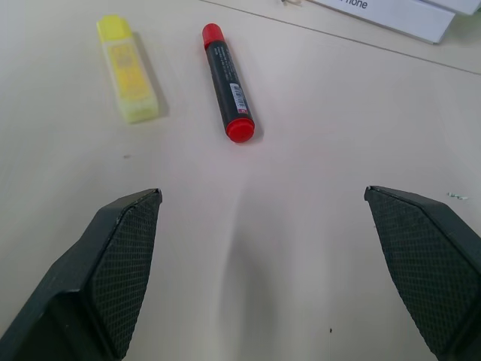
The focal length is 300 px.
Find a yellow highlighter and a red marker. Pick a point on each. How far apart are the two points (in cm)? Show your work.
Yellow highlighter: at (134, 92), depth ~ 19.7 cm
Red marker: at (236, 114), depth ~ 18.2 cm
Offset in the image plane ~ 7.1 cm
Depth offset = 19.7 - 18.2 = 1.5 cm
Straight-line distance = sqrt(offset in the image plane**2 + depth offset**2) = sqrt(7.1**2 + 1.5**2) = 7.3 cm
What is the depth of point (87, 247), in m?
0.063
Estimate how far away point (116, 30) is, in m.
0.224
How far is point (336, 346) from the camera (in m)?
0.125
